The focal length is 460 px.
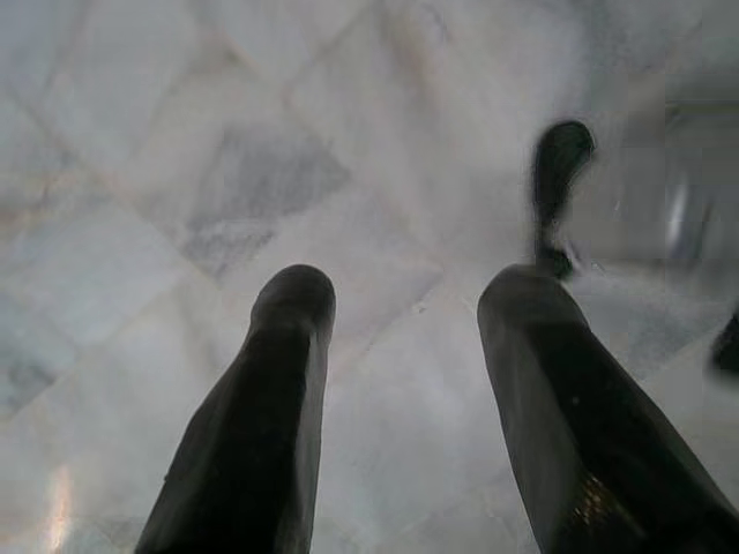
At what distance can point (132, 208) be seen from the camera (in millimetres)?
613

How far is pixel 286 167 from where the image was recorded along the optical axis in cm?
58.7

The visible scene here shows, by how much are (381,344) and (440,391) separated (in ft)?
0.352

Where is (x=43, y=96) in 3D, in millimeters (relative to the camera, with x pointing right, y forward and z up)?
(-420, 586, 238)

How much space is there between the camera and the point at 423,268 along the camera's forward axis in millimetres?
601

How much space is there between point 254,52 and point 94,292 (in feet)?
1.300

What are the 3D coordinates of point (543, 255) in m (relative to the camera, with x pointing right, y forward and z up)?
(0.221, 0.578, 0.031)

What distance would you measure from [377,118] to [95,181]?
384mm

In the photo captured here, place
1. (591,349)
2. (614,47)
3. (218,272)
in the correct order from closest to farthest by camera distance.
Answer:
(591,349), (614,47), (218,272)

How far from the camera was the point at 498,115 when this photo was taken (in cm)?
55.4

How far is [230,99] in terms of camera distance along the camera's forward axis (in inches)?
22.32

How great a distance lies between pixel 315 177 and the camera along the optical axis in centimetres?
58.9

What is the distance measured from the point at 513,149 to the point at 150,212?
18.78 inches

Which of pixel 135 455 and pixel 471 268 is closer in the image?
pixel 471 268

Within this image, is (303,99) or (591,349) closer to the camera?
(591,349)

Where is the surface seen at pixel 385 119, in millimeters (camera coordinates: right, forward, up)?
(21, 567, 199)

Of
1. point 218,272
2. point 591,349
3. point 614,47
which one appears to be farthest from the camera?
point 218,272

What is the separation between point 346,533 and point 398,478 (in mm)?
126

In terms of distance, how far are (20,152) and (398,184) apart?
1.667 ft

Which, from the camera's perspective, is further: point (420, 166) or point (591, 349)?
point (420, 166)

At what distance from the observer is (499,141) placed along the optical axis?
56.0 cm

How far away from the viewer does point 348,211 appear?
59.2 cm

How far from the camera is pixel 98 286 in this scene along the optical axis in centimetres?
64.1
